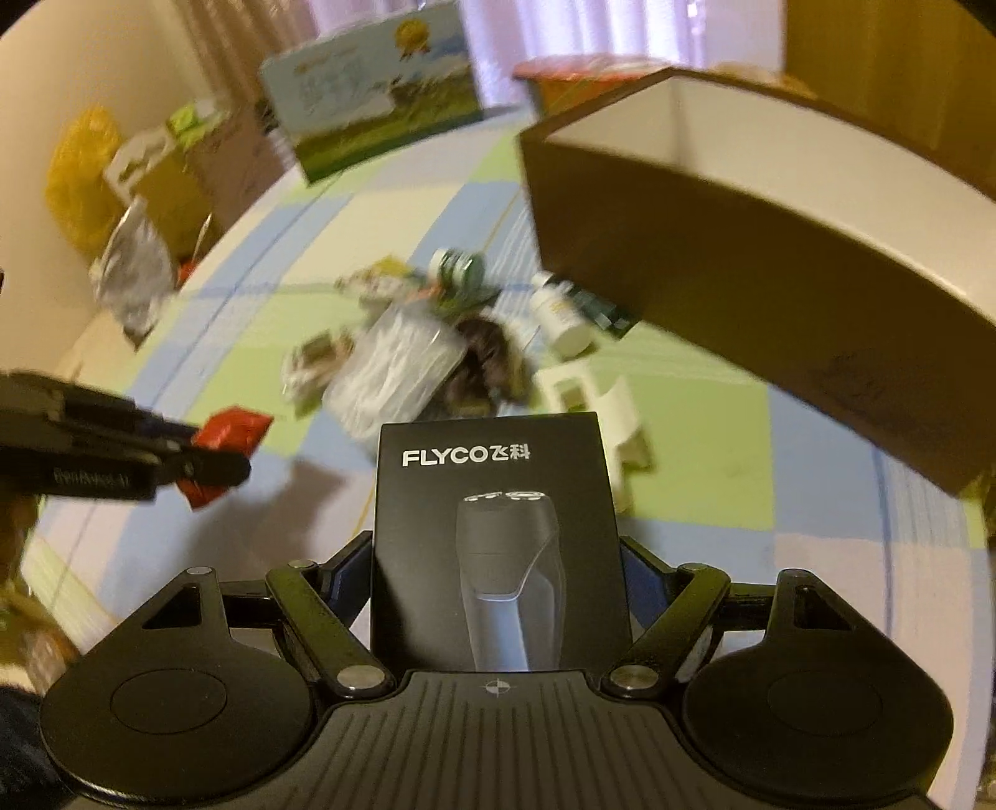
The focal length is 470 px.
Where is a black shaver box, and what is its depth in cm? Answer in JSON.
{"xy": [499, 566], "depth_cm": 11.8}
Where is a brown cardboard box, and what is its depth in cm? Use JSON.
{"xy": [748, 220], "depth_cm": 18.3}
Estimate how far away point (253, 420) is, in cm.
22.4
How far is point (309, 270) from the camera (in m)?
0.42
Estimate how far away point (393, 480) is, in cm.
13.4
